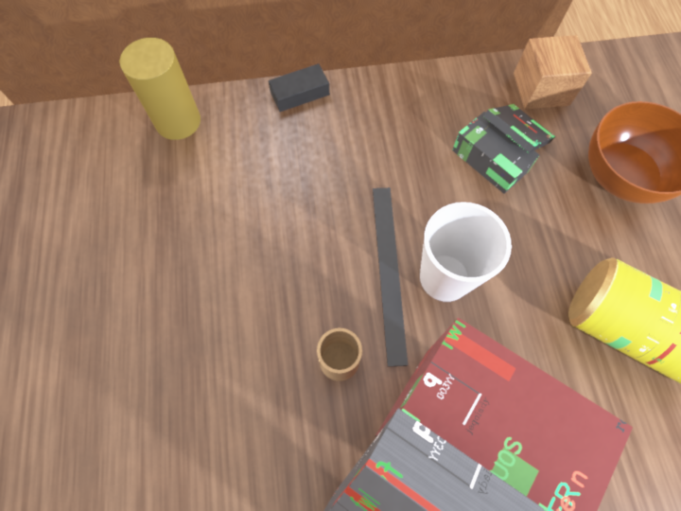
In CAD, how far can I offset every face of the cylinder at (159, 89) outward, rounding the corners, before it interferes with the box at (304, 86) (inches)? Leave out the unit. 3.1
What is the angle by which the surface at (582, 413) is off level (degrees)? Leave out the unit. 0
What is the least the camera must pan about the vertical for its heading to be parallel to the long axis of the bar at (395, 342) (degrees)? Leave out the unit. 3
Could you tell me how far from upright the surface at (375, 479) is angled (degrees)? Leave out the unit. 24
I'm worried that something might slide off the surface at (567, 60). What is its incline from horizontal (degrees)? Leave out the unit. 0
